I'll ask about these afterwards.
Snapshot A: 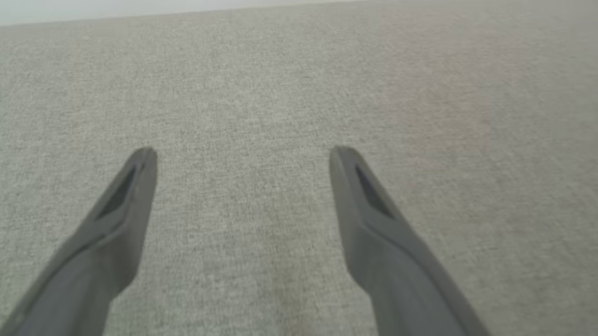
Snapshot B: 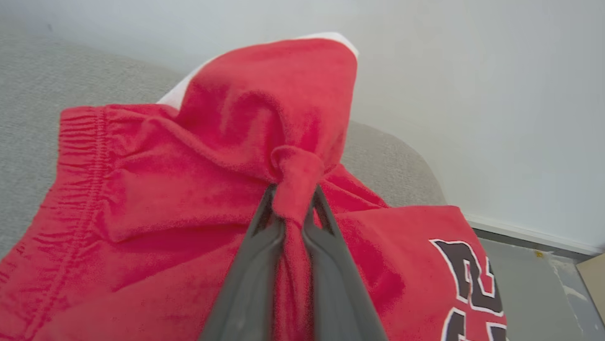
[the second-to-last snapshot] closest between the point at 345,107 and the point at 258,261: The point at 258,261
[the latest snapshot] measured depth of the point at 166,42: 40.8cm
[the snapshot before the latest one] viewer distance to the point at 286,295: 15.2cm
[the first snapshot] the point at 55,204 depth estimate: 16.9cm
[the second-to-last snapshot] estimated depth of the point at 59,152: 19.1cm
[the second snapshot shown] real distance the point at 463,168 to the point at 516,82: 16.7cm
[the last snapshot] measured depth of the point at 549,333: 66.5cm
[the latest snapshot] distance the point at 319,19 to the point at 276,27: 5.5cm
